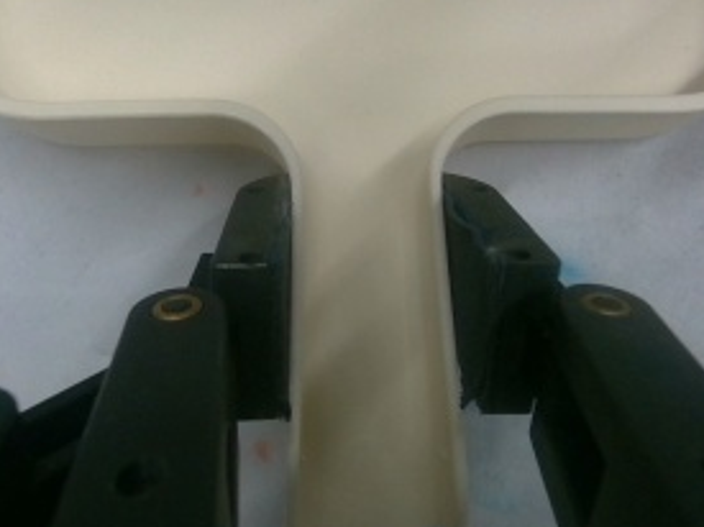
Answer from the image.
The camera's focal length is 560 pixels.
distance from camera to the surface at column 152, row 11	10.7 centimeters
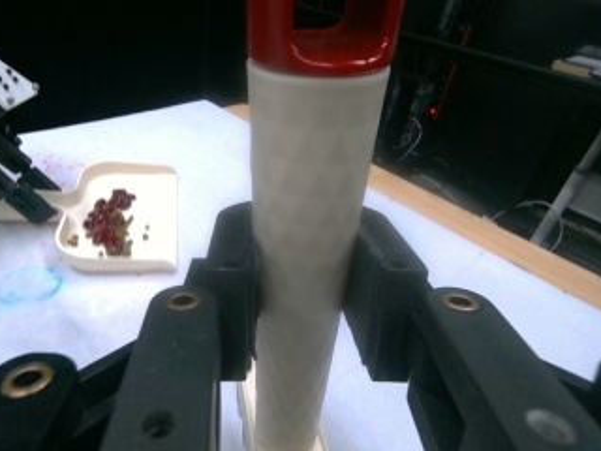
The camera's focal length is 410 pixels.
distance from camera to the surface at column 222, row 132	60.6 centimeters
